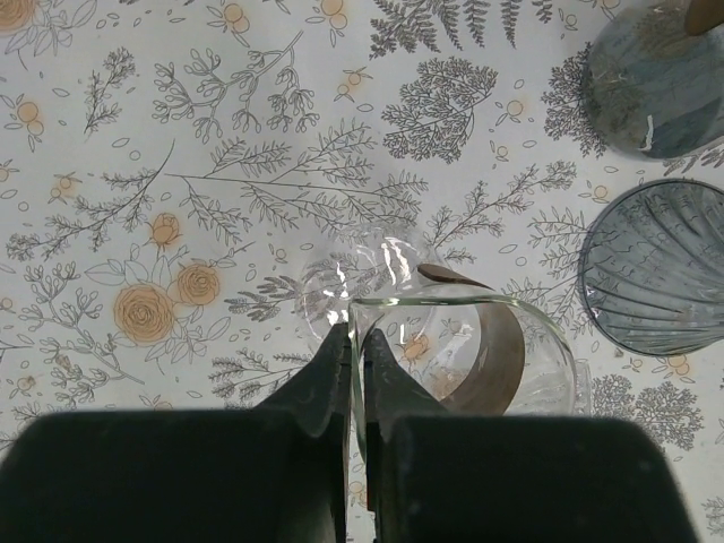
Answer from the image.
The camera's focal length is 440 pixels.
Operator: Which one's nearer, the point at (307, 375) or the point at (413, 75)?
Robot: The point at (307, 375), it seems.
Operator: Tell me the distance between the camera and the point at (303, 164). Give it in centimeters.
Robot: About 26.5 centimetres from the camera.
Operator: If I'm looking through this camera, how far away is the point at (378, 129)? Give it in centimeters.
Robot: Its depth is about 26.2 centimetres.
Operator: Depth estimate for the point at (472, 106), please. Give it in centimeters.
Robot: 25.8 centimetres.
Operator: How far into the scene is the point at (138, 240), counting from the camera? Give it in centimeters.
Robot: That's 27.4 centimetres.
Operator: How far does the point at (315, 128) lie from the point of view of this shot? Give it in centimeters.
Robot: 26.2 centimetres from the camera.
